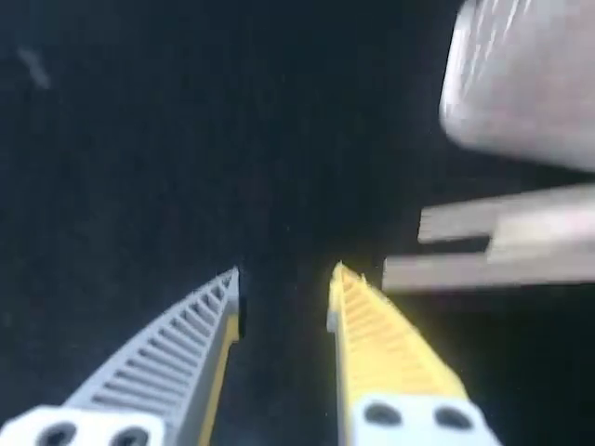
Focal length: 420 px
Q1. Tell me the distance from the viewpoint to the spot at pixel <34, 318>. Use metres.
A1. 0.180 m

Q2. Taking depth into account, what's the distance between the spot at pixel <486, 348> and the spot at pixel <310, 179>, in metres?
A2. 0.103 m

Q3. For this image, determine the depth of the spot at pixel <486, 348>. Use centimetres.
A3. 17.7 cm

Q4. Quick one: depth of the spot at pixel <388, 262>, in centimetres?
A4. 18.2 cm

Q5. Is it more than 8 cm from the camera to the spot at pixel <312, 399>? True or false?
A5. true

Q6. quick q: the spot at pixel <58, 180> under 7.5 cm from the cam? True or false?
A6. false

